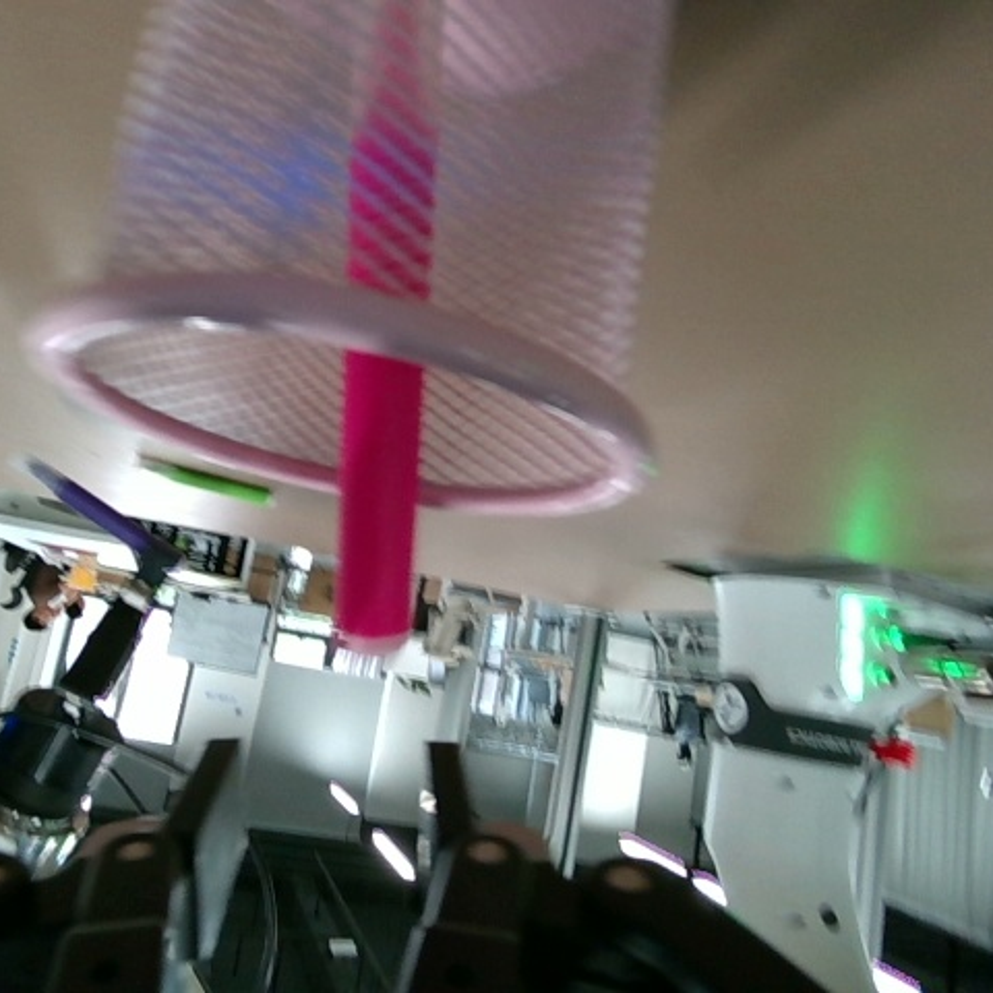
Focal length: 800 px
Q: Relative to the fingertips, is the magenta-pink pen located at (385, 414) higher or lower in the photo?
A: The magenta-pink pen located at (385, 414) is higher in the photo.
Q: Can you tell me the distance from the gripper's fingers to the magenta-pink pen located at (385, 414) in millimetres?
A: I estimate 83 millimeters.
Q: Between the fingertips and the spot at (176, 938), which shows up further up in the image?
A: The fingertips are further up in the image.
